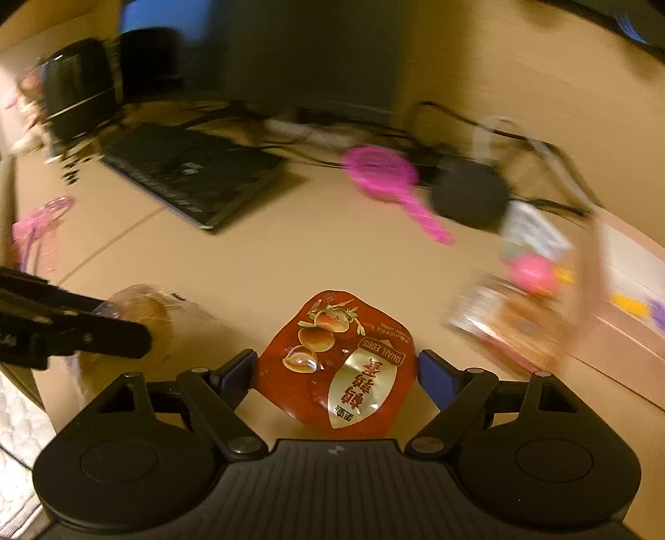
Compare the depth of pixel (361, 50) and pixel (111, 150); which is closer to the camera? pixel (361, 50)
Is the camera more than 20 centimetres away from pixel (110, 328)? True or false? false
need distance pixel (209, 165) to pixel (436, 48)
Roughly is fine. Write numbers in words. thirty-six centimetres
